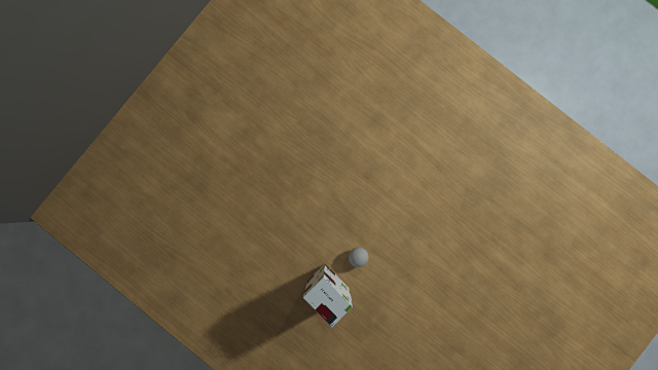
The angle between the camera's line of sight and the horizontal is 88°.
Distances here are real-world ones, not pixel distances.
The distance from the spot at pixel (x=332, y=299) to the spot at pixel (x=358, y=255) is 138 mm.
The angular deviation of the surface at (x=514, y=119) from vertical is 90°.
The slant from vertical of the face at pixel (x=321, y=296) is 90°.
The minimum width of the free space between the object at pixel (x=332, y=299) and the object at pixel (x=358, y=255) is 39 mm.
